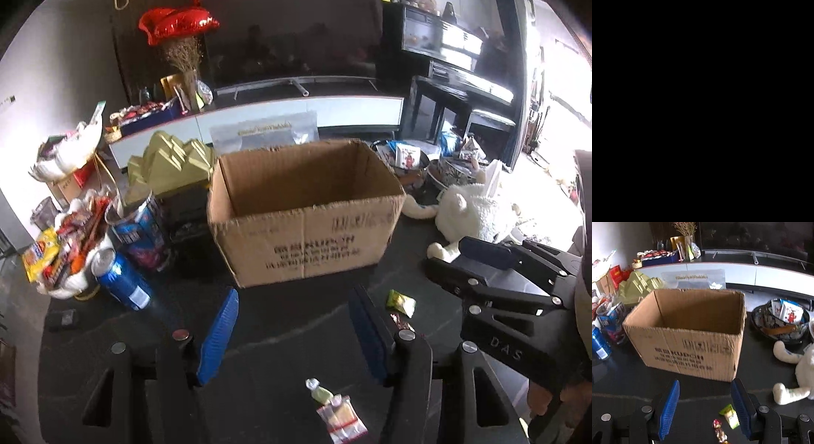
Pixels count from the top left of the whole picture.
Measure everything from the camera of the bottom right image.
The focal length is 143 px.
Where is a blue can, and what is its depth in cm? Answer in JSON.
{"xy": [597, 344], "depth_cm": 35.0}
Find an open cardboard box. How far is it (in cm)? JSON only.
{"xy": [689, 350], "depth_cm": 25.8}
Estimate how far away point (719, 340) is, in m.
0.218
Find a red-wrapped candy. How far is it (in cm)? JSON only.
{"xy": [721, 434], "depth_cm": 22.4}
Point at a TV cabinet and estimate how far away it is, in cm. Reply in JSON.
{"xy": [749, 274], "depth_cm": 114.8}
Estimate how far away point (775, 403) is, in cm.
27.0
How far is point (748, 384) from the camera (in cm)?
31.3
